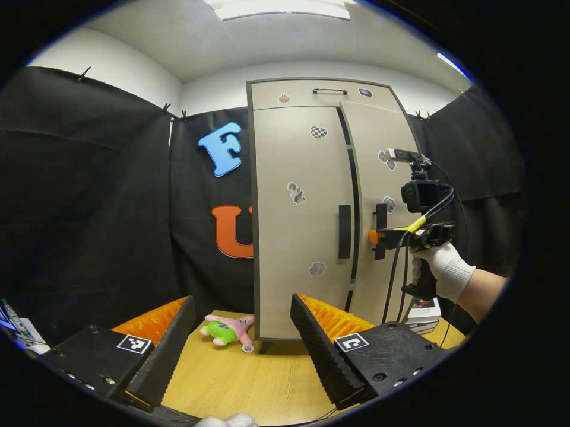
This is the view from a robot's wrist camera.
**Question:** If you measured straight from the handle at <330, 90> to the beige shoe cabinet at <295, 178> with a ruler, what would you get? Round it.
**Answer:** Around 36 cm, point to point.

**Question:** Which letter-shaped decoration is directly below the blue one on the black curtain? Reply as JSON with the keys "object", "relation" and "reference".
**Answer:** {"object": "orange letter U", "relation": "below", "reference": "blue letter F"}

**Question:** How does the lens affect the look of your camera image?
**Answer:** The wide fisheye lens bends straight lines and leaves dark, rounded edges around the view.

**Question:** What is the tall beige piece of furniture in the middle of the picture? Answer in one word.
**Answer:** Cabinet

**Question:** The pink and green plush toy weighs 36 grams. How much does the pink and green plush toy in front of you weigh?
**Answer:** The pink and green plush toy weighs 36 grams.

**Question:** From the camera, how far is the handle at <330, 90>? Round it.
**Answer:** The camera is 47 cm from the handle at <330, 90>.

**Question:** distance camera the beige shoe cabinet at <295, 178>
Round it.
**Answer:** Its depth is about 47 cm.

